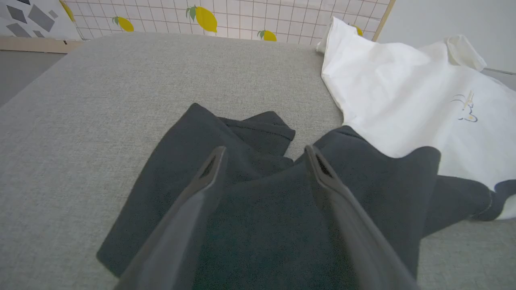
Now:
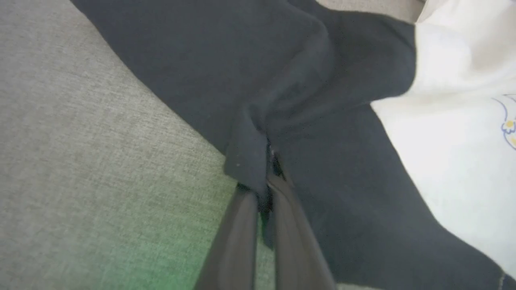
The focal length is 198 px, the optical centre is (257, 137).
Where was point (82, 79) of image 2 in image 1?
[103, 143]
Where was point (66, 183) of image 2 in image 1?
[99, 202]
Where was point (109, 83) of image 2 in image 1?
[121, 142]
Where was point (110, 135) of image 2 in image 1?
[125, 170]
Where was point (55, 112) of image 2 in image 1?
[88, 165]
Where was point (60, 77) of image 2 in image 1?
[89, 145]
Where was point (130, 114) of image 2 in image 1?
[136, 156]
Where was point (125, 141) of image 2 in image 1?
[135, 171]
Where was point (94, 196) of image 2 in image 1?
[118, 205]
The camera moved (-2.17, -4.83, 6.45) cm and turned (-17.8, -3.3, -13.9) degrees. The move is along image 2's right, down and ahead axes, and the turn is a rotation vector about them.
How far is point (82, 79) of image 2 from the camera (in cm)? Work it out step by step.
Same point in image 1: (103, 143)
Lens distortion: too large to triangulate
Depth ≈ 10.8 cm
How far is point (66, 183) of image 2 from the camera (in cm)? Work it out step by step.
Same point in image 1: (99, 202)
Lens distortion: too large to triangulate
Depth ≈ 8.9 cm
